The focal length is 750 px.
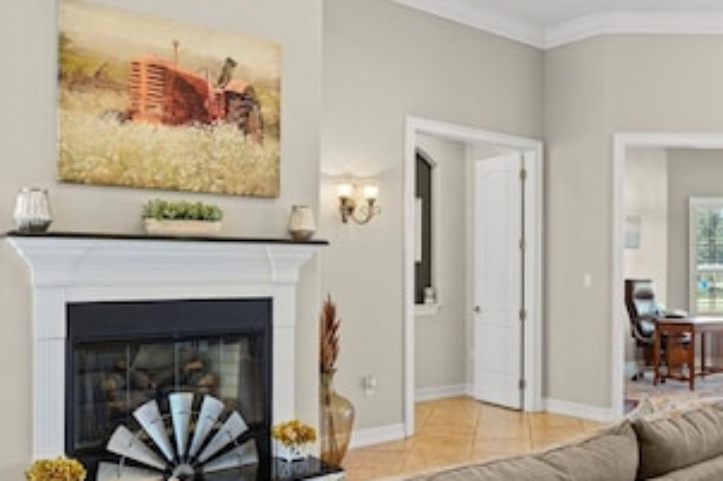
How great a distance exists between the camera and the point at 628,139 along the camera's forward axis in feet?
19.8

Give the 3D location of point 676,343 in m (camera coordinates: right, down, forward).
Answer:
(3.56, 1.16, 7.99)

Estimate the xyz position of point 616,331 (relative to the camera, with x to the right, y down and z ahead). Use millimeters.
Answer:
(2098, 745, 5877)

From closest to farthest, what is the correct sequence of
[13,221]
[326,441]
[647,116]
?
1. [13,221]
2. [326,441]
3. [647,116]

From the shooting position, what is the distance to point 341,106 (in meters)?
5.34

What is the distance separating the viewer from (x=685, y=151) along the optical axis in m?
9.69

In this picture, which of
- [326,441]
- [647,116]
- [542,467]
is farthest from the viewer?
[647,116]

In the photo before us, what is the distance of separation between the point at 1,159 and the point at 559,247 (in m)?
4.29

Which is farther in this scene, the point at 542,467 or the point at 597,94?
the point at 597,94

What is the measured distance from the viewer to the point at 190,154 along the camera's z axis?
4.02m

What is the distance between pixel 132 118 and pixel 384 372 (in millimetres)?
2583

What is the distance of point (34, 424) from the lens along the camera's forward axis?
3552mm

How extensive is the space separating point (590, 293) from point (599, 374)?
0.68m

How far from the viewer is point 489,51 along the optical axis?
6.22 metres

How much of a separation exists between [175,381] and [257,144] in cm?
132

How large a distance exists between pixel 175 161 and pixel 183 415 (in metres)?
1.27

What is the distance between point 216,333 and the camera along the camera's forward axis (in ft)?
13.1

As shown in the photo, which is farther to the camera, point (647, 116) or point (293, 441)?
point (647, 116)

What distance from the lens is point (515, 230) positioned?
6.60 metres

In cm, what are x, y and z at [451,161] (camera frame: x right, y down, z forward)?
(95, -80, 765)

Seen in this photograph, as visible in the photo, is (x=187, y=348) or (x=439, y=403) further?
(x=439, y=403)

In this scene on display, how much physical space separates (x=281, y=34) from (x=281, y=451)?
2.29m

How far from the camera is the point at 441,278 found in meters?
7.51
